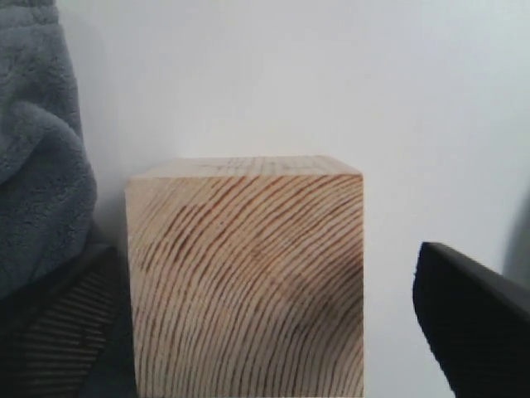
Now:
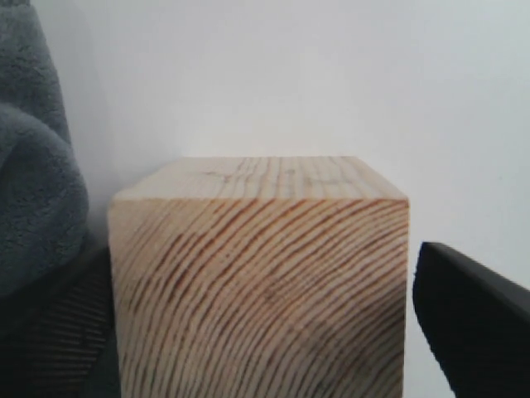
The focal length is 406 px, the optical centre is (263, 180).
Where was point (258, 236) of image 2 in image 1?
[247, 206]
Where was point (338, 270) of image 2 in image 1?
[309, 232]
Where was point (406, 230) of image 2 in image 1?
[361, 198]
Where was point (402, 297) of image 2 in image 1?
[360, 252]
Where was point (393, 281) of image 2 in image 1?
[353, 239]
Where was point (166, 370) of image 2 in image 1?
[172, 319]
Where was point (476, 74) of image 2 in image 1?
[427, 83]
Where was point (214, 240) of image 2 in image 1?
[211, 210]
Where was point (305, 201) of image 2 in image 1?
[283, 177]
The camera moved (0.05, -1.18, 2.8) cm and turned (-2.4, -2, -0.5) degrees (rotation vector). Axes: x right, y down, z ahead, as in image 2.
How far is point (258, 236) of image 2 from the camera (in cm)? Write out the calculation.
Match in image 1: (247, 206)
Lens distortion: small
Without the rotation = (247, 206) rotated by (2.4, 2, 0.5) degrees = (261, 189)
Disparity in y = 189 − 236 = -47 px
Pixels from centre = 189 − 180 = 9 px
Depth = (focal length × move down − pixels from centre × move ahead) / disparity = (406 × (-1.18) − 9 × 2.8) / (-47) = (-479.08 − 25.2) / (-47) = -504.28 / (-47) = 10.7 cm
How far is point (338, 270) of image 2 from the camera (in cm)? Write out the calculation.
Match in image 1: (309, 232)
Lens distortion: small
Without the rotation = (309, 232) rotated by (2.4, 2, 0.5) degrees = (323, 215)
Disparity in y = 215 − 270 = -55 px
Pixels from centre = 215 − 180 = 35 px
Depth = (focal length × move down − pixels from centre × move ahead) / disparity = (406 × (-1.18) − 35 × 2.8) / (-55) = (-479.08 − 98) / (-55) = -577.08 / (-55) = 10.5 cm
